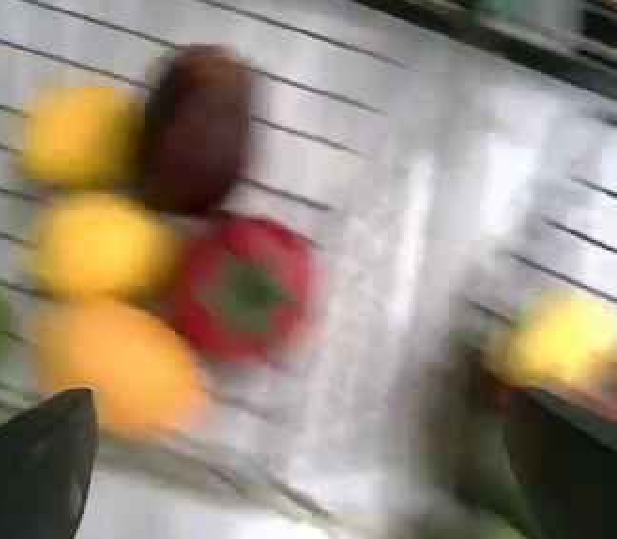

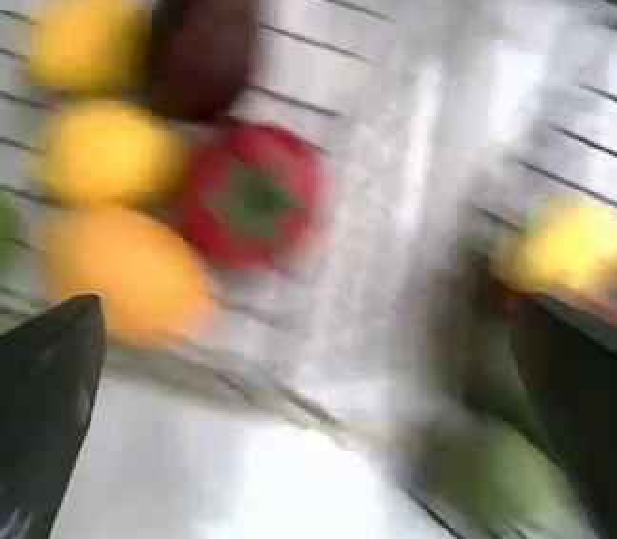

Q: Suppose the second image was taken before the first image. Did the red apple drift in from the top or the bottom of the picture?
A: the top
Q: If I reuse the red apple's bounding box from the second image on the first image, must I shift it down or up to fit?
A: down
